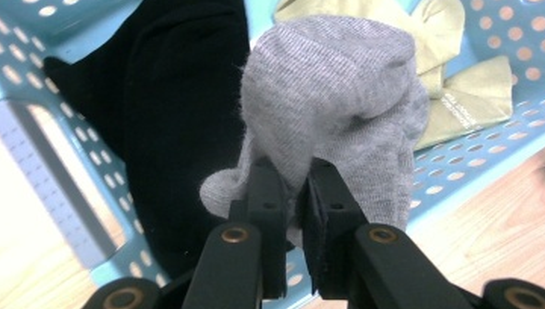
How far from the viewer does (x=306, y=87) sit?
0.284 ft

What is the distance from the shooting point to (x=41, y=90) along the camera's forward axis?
0.517 feet

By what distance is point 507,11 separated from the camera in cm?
22.4

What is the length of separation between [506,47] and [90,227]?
0.921ft

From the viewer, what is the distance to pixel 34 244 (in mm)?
205

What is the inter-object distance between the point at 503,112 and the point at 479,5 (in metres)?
0.081

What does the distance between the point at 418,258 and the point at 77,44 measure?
0.227 m

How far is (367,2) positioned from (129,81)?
0.169 metres

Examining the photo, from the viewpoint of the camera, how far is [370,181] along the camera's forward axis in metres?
0.122

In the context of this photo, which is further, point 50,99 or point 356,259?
point 50,99

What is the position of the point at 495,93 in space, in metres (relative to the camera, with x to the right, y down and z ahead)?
(0.154, -0.042, 0.233)

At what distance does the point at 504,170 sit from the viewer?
17.6 cm

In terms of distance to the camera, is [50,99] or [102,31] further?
[102,31]

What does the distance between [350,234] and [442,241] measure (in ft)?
0.739

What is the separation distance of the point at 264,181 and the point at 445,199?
0.391ft

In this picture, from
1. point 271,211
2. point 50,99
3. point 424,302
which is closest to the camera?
point 424,302

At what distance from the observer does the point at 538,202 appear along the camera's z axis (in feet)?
0.916

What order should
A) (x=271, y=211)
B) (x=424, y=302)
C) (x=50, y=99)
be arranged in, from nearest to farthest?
(x=424, y=302) < (x=271, y=211) < (x=50, y=99)

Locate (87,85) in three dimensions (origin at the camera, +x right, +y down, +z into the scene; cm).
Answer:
(-10.2, -3.8, 17.7)

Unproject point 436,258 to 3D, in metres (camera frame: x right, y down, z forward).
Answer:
(0.130, 0.082, 0.263)

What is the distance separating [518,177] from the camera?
274 millimetres

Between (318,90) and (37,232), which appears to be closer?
(318,90)

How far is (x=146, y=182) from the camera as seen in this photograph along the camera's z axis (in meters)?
0.201
